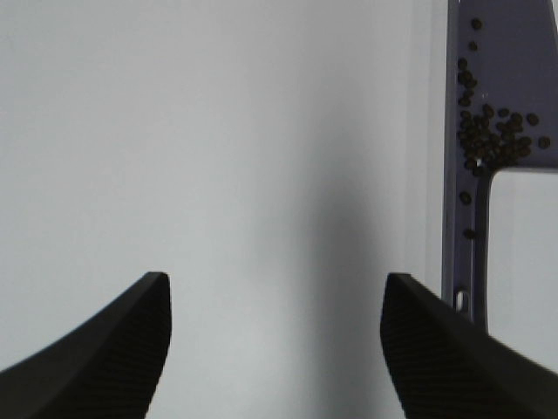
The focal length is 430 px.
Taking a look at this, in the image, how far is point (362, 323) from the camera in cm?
36.2

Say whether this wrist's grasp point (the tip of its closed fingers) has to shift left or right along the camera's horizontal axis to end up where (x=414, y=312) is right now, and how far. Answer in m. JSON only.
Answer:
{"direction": "right", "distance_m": 0.031}

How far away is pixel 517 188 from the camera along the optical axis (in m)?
0.369

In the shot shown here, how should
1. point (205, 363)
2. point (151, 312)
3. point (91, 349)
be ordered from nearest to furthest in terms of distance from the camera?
point (91, 349), point (151, 312), point (205, 363)

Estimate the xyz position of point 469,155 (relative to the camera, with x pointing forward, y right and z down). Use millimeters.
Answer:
(367, 163, -29)

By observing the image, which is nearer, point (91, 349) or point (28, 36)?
point (91, 349)

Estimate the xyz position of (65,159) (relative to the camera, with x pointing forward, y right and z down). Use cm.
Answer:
(37.6, -18.3, -2.7)

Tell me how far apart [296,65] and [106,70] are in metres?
0.166

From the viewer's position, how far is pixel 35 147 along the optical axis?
0.377m

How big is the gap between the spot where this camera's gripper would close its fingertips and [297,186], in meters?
0.253

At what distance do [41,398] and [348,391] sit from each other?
33.8cm

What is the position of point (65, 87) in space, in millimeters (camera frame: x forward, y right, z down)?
(380, -185, -90)

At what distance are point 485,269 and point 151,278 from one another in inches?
12.94

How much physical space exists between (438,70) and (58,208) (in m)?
0.349

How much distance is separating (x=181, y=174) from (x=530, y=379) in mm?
330

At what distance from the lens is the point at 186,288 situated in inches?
14.43

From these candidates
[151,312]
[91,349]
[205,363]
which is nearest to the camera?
[91,349]

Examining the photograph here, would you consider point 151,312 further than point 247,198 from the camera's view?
No

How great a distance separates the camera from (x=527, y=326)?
360 millimetres

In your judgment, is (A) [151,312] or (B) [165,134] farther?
(B) [165,134]

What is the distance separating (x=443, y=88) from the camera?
375 millimetres

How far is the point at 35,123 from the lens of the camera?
37.9cm

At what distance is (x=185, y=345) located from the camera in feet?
1.191

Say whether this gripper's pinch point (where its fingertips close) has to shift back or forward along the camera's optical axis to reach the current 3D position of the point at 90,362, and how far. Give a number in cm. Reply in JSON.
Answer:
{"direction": "back", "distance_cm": 4.7}

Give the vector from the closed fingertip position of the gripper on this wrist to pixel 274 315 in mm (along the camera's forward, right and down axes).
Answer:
(243, -3, 74)

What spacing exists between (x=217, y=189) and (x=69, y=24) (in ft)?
0.648

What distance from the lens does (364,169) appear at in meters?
0.371
